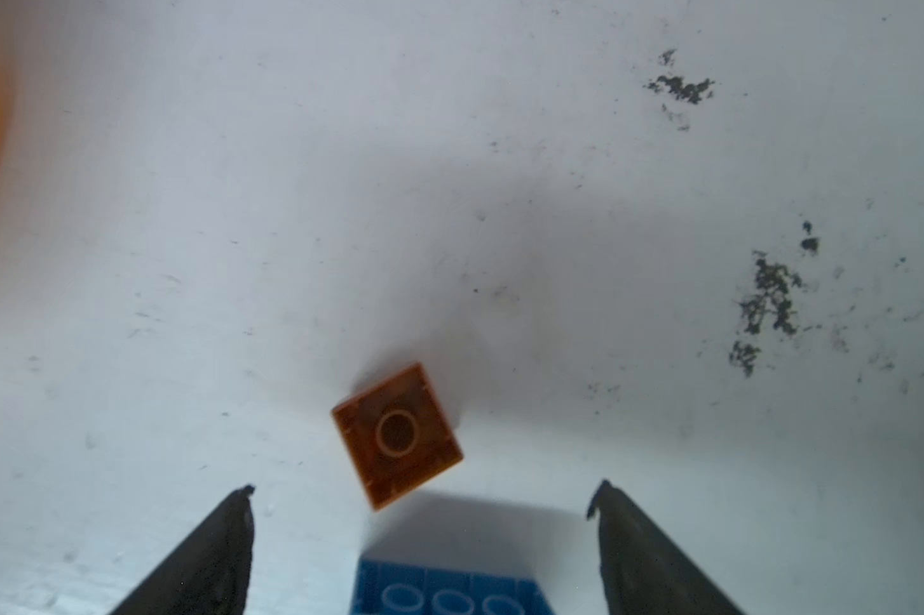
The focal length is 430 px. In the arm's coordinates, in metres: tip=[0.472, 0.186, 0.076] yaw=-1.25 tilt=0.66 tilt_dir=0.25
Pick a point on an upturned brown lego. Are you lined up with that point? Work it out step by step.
Upturned brown lego: pixel (396, 433)
Where the gripper would land if lowered straight down: (421, 467)
Error right in the picture ≈ -0.008 m
Error up in the picture ≈ 0.009 m
Picture right, in the arm's axes = (cos(yaw), sin(yaw)) = (cos(-1.25), sin(-1.25)) = (0.315, -0.949)
Picture up, in the arm's axes = (-sin(yaw), cos(yaw)) = (0.949, 0.315)
Move = error right * picture right + error up * picture up = -0.008 * (0.315, -0.949) + 0.009 * (0.949, 0.315) = (0.006, 0.010) m
Goal = tip + move = (0.472, 0.186) + (0.006, 0.010) = (0.478, 0.196) m
Length of the move = sqrt(0.006^2 + 0.010^2) = 0.012 m
Lined up (within 0.02 m)? 0.012 < 0.02, so yes
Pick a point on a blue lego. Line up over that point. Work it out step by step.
Blue lego: pixel (454, 610)
Where the gripper would land if lowered straight down: (421, 467)
Error right in the picture ≈ 0.012 m
Error up in the picture ≈ -0.044 m
Picture right, in the arm's axes = (cos(yaw), sin(yaw)) = (cos(-1.25), sin(-1.25)) = (0.315, -0.949)
Picture up, in the arm's axes = (-sin(yaw), cos(yaw)) = (0.949, 0.315)
Move = error right * picture right + error up * picture up = 0.012 * (0.315, -0.949) + (-0.044) * (0.949, 0.315) = (-0.038, -0.025) m
Goal = tip + move = (0.472, 0.186) + (-0.038, -0.025) = (0.434, 0.161) m
Length of the move = sqrt((-0.038)^2 + (-0.025)^2) = 0.045 m
Lined up already (within 0.02 m)? 0.045 >= 0.02, so no
